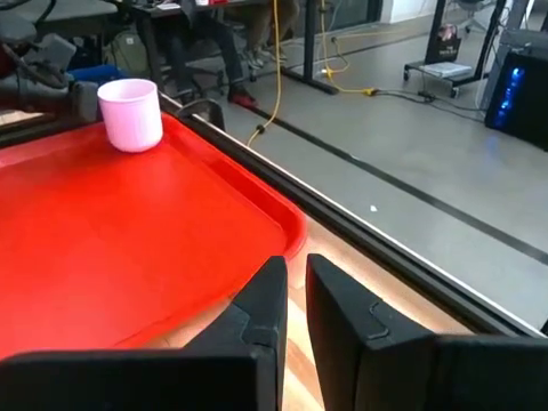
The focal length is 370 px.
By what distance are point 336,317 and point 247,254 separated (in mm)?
321

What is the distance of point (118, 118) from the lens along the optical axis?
20.50 inches

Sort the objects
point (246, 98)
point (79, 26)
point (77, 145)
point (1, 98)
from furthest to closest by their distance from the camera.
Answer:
point (246, 98)
point (79, 26)
point (77, 145)
point (1, 98)

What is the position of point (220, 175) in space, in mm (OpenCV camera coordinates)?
(-74, -42, 508)

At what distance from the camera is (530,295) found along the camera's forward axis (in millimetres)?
1474

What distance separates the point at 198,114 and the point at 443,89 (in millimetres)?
3184

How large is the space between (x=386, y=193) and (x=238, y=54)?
1.883m

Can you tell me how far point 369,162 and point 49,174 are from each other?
201.7 centimetres

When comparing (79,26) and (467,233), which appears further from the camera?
(467,233)

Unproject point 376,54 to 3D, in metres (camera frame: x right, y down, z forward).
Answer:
(1.136, -1.687, 4.153)

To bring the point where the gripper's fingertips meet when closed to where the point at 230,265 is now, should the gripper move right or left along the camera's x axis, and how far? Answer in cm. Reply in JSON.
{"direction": "left", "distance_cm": 5.1}

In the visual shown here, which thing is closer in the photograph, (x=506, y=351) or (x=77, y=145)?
(x=506, y=351)

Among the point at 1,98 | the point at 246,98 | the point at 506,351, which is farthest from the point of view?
the point at 246,98

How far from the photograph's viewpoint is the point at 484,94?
290.9cm

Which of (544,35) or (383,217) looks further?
(544,35)

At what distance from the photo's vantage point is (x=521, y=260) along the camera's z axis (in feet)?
5.324

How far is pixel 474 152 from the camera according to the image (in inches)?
94.16

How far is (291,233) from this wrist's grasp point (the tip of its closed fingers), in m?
0.292

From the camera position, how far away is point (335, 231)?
415mm

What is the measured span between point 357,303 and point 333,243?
332mm

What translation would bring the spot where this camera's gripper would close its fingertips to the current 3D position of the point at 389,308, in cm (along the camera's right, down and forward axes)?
(1.6, 0.1, -3.8)

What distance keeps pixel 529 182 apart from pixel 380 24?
3938 millimetres

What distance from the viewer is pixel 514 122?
2525 mm

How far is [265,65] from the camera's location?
11.928ft

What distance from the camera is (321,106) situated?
3039mm

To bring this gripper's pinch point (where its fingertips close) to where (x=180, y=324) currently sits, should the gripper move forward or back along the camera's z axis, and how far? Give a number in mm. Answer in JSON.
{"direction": "forward", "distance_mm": 190}

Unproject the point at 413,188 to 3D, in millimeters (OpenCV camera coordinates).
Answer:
(771, -91, 2071)
